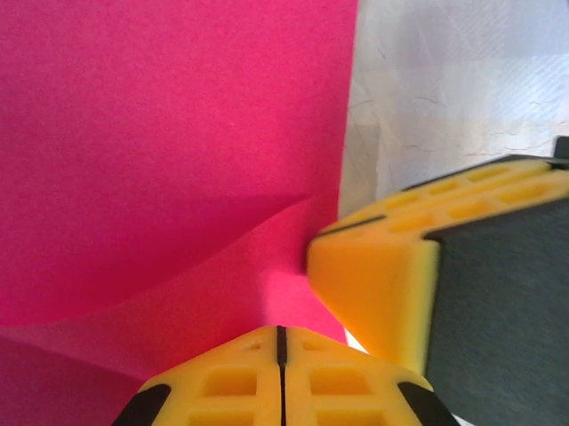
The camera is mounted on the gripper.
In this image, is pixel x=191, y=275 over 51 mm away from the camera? Yes
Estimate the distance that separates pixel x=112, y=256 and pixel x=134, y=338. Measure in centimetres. 1.9 cm
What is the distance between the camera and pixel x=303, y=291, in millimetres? 106 mm
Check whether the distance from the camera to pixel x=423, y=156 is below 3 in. No
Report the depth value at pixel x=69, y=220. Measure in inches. 2.4 in
